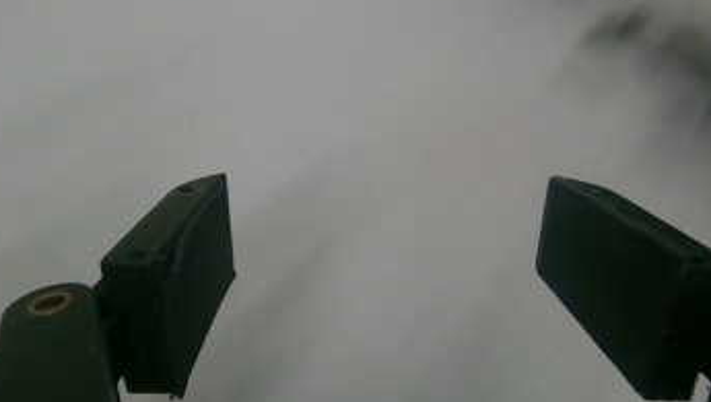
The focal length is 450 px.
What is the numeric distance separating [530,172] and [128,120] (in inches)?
7.32

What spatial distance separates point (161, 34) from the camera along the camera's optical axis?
195 millimetres

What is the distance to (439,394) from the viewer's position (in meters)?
0.163

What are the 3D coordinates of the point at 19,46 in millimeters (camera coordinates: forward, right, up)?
(171, -134, 62)

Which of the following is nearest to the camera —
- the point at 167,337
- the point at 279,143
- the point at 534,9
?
the point at 167,337

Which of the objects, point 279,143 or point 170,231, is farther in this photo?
point 279,143

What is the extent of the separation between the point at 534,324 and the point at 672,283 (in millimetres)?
123

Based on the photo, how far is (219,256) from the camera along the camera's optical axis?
0.089 m

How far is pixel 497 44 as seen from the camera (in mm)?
265

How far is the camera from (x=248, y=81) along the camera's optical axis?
7.80 inches

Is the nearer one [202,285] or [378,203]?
[202,285]

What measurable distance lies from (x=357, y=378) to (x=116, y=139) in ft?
0.414

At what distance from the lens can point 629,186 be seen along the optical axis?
0.802 feet

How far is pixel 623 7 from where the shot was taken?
12.88 inches

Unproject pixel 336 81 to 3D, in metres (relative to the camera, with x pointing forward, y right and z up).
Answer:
(0.214, -0.009, 0.057)

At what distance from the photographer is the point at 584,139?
251 millimetres

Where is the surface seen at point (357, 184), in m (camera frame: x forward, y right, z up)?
(0.192, 0.001, 0.007)

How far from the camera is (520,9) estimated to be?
289 mm

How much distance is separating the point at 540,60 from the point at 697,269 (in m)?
0.229

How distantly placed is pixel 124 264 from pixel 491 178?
18.4 centimetres

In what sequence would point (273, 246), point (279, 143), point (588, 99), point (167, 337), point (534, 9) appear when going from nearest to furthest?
point (167, 337), point (273, 246), point (279, 143), point (588, 99), point (534, 9)

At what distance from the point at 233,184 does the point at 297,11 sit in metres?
0.106

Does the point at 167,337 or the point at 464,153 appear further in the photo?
the point at 464,153
